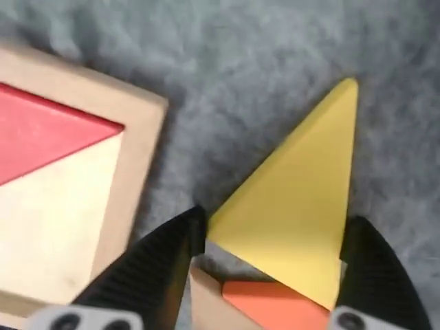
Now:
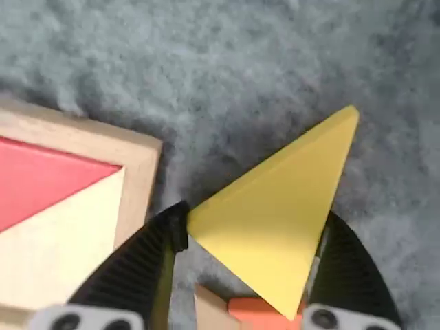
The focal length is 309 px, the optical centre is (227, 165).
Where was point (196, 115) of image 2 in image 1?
[203, 66]
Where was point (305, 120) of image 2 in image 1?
[325, 80]
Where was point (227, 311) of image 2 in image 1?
[221, 294]
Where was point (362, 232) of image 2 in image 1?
[375, 216]
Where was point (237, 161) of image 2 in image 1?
[245, 124]
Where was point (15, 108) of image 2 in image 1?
[2, 42]
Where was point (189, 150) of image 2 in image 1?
[192, 108]
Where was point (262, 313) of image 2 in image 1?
[259, 299]
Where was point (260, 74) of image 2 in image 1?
[279, 20]
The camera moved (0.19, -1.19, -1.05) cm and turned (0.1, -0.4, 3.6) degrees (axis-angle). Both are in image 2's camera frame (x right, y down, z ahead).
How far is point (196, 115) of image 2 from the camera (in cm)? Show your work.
Match in image 1: (203, 66)
Lens distortion: small
Corrected for the turn = (203, 66) rotated by (-0.1, 0.4, -3.6) degrees = (199, 68)
Parallax in y = 68 - 115 = -47 px
Pixels from centre = 68 - 165 = -97 px
Depth = (focal length × move down - pixels from centre × move ahead) / parallax = (309 × (-1.19) - (-97) × (-1.05)) / (-47) = (-367.71 - 101.85) / (-47) = -469.56 / (-47) = 10.0 cm
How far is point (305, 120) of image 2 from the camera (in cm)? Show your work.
Match in image 1: (325, 80)
Lens distortion: small
Corrected for the turn = (325, 80) rotated by (-0.1, 0.4, -3.6) degrees = (322, 74)
Parallax in y = 74 - 120 = -46 px
Pixels from centre = 74 - 165 = -91 px
Depth = (focal length × move down - pixels from centre × move ahead) / parallax = (309 × (-1.19) - (-91) × (-1.05)) / (-46) = (-367.71 - 95.55) / (-46) = -463.26 / (-46) = 10.1 cm
